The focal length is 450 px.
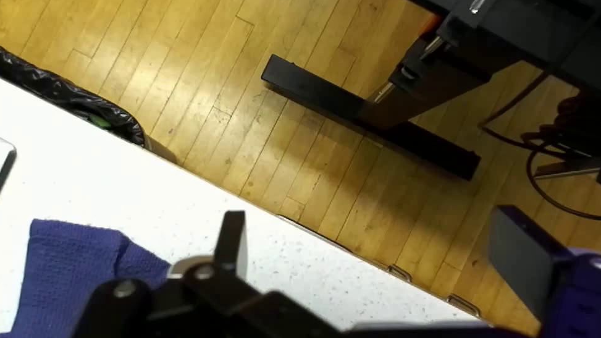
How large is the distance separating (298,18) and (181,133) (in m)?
0.46

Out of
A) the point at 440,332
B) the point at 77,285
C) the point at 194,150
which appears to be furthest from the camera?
the point at 194,150

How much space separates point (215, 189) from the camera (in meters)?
0.37

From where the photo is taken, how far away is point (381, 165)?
4.169ft

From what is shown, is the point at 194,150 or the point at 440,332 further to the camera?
the point at 194,150

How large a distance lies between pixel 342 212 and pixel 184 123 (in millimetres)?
505

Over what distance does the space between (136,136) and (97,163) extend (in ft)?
1.31

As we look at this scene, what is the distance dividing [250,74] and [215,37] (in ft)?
0.47

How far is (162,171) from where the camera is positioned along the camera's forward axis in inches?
14.57

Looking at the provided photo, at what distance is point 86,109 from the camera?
2.461 feet

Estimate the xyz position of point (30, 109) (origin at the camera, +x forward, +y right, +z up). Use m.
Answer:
(0.366, -0.224, 0.049)

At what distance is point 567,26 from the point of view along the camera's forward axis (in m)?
0.34

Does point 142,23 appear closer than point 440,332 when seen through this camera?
No

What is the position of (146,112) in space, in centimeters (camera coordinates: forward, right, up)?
(124.7, -43.2, 15.9)

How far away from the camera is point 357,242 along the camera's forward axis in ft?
4.11

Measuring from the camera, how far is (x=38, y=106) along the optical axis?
0.37m

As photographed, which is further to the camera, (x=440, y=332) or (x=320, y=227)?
(x=320, y=227)

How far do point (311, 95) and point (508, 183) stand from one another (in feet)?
2.00

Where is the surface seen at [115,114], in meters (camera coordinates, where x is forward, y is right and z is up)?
(0.751, -0.312, 0.092)

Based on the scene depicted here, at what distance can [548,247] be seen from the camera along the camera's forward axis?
0.13 metres

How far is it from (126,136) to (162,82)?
0.55m

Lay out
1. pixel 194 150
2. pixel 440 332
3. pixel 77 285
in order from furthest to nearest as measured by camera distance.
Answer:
1. pixel 194 150
2. pixel 77 285
3. pixel 440 332

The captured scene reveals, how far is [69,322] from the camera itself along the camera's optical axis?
1.137 ft
